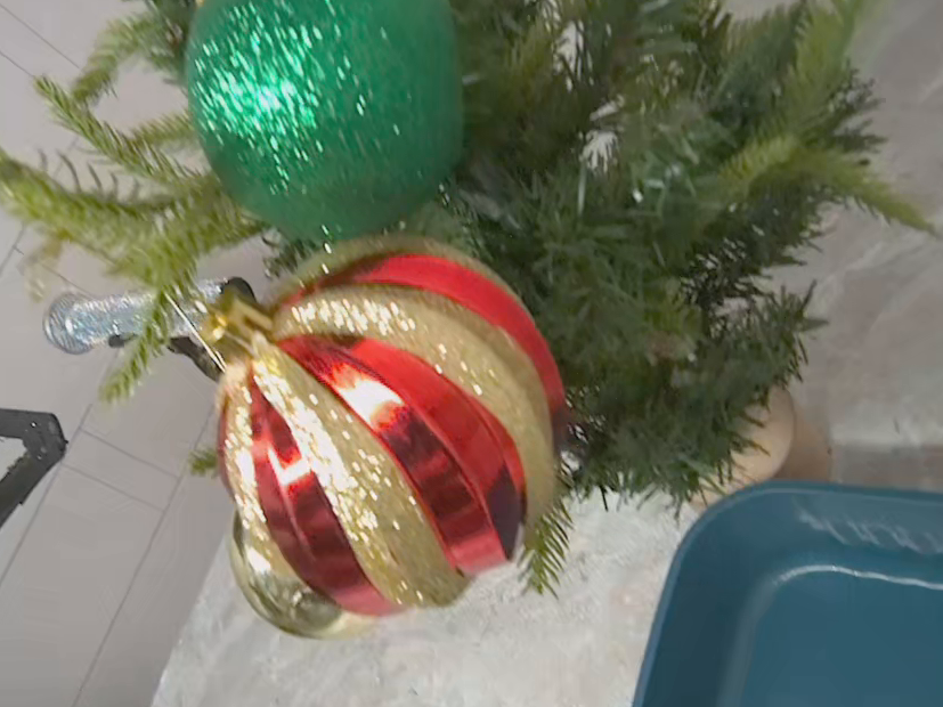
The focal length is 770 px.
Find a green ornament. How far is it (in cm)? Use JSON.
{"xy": [320, 37], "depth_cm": 13.6}
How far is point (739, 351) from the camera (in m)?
0.243
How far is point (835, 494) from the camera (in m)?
0.344
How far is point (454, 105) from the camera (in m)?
0.155
